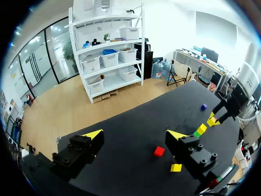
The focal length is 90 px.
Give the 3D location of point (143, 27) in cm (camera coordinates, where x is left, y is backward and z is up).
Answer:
(-15.6, -103.2, 119.6)

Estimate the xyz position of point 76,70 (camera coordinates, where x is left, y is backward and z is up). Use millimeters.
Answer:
(1912, -2267, 991)

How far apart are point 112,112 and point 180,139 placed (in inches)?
52.98

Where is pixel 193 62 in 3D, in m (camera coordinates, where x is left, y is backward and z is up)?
(-2.077, -2.252, 1.293)

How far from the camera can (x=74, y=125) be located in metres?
1.12

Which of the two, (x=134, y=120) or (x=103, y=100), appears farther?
(x=103, y=100)

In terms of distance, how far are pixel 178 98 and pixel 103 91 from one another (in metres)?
1.30

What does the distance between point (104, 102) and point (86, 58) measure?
33.77 inches

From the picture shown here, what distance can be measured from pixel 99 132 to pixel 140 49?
1.76 metres

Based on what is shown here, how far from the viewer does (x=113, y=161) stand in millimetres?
256

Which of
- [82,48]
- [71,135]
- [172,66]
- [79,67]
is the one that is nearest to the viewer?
[71,135]

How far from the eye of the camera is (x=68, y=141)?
284mm

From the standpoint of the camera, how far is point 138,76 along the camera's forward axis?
6.204 feet

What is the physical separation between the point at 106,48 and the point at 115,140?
162.4 centimetres

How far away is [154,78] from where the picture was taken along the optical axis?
81.45 inches

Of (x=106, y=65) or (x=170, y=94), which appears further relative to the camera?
(x=106, y=65)

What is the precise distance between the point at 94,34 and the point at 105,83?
103.6 centimetres

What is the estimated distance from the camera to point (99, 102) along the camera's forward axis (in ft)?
4.89

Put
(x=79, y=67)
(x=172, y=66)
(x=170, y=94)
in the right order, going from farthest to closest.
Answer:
(x=172, y=66) → (x=79, y=67) → (x=170, y=94)

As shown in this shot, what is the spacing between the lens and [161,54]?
2.12 m

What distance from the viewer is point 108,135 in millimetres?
337

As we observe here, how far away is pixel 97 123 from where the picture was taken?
37.5 cm

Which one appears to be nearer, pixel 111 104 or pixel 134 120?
pixel 134 120
